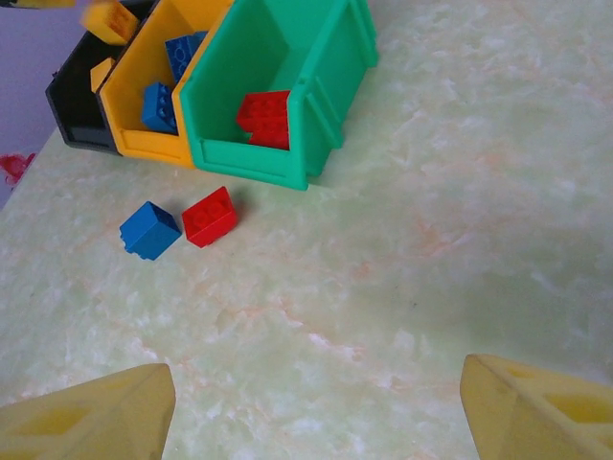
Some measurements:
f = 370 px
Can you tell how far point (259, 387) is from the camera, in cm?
26.1 centimeters

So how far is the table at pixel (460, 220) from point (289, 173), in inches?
4.9 inches

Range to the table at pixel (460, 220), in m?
0.251 meters

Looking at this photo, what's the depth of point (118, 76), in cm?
37.4 centimeters

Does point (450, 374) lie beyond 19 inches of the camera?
nope

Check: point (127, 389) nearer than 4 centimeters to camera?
nope

